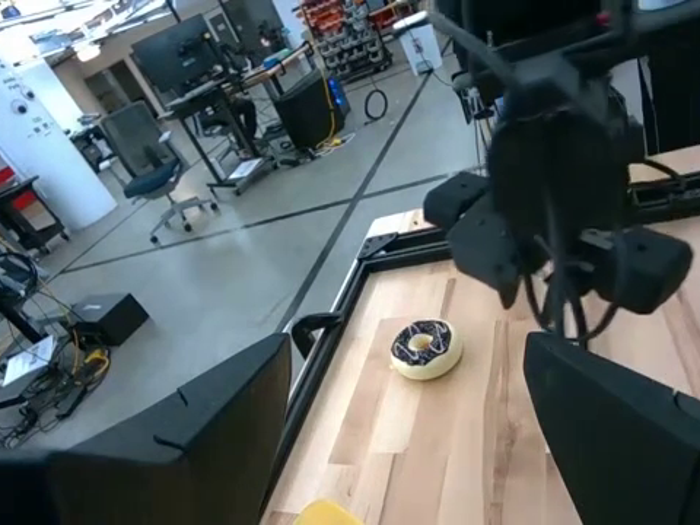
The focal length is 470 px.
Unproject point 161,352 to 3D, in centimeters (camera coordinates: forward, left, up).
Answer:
(283.0, 111.8, -53.4)

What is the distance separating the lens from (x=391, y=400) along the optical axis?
531 millimetres

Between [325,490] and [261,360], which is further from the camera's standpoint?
[325,490]

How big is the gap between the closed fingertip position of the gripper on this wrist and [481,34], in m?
0.224

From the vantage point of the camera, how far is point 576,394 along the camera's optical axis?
0.083m

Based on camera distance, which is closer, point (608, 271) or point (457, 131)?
point (608, 271)

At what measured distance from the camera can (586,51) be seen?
0.770ft

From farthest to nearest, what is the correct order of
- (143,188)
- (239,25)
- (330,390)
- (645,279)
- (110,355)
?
(239,25)
(143,188)
(110,355)
(330,390)
(645,279)

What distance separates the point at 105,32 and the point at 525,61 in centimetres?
657.1

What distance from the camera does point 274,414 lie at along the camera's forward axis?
0.304 feet

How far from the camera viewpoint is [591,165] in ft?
0.703

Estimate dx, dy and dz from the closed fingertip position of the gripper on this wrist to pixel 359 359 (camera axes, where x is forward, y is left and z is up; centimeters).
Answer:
(50.3, 0.1, -10.6)

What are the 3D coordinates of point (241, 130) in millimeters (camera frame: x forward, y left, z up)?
(4883, 1107, 1349)

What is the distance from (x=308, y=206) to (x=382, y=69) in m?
3.224

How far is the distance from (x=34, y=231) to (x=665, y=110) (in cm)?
620.7

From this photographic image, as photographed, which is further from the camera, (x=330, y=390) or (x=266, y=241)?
(x=266, y=241)

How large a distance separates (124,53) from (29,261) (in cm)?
355.5

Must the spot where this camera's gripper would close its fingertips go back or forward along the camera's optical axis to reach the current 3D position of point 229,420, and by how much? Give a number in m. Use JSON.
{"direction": "back", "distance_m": 0.039}

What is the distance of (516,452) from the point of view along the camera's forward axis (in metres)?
0.415

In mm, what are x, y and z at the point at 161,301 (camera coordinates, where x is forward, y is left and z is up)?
(3439, 1356, -280)

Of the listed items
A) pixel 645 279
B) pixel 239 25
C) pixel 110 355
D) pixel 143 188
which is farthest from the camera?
pixel 239 25

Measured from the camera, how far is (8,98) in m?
5.117

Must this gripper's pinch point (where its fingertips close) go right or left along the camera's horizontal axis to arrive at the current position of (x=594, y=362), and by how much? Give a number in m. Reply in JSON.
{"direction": "right", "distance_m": 0.032}

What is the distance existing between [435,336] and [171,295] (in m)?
3.239

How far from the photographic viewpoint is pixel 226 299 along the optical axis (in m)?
3.036

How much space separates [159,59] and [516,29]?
168.27 inches

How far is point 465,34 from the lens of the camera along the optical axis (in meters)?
0.253
